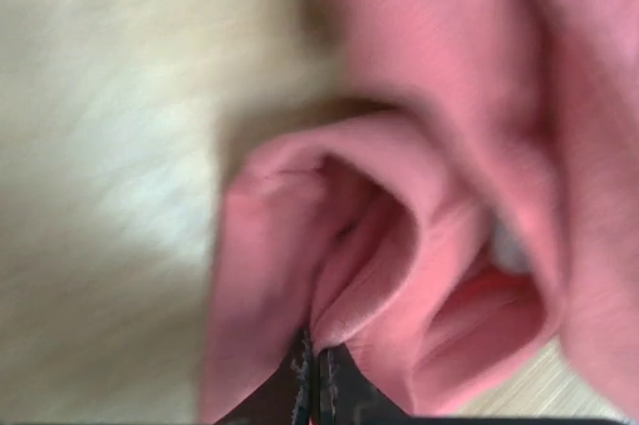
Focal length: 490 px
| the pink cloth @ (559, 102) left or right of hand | right |
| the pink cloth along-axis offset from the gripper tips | 5.3 cm |
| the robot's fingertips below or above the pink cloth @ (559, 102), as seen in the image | below |
